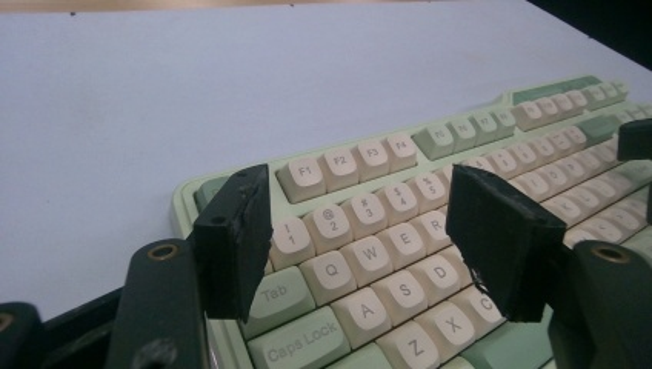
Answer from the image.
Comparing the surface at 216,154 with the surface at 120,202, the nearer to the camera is the surface at 120,202.
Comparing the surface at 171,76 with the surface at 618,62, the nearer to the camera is the surface at 171,76.
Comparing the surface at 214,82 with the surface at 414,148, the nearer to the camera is the surface at 414,148.
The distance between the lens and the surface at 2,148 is 7.0 in.
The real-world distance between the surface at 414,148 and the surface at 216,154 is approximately 4.6 in.
